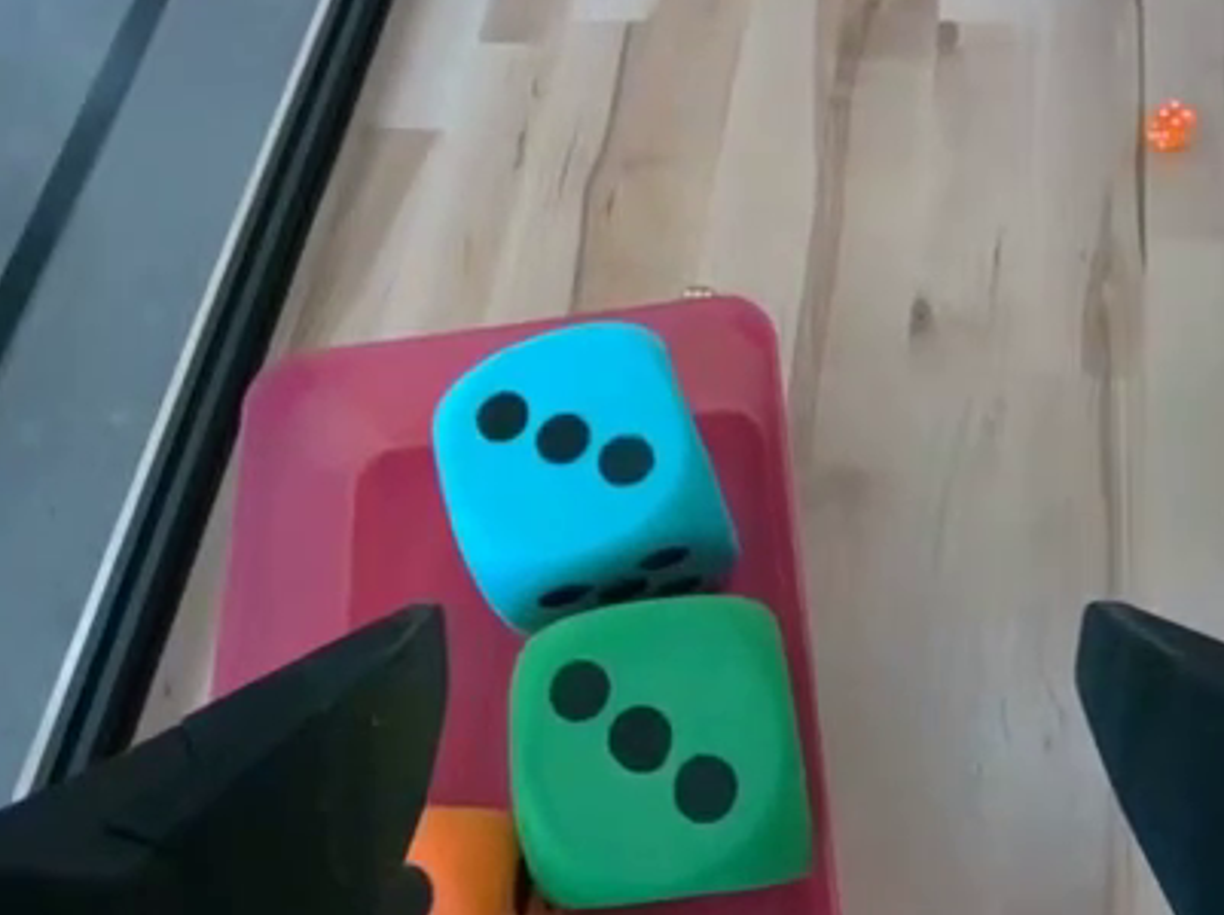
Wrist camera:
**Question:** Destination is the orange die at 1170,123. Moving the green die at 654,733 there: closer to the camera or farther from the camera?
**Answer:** farther

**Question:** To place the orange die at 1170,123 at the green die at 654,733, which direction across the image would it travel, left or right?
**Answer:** left

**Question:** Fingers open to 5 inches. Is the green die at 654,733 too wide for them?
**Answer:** No

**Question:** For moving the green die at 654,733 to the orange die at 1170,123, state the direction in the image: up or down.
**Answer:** up

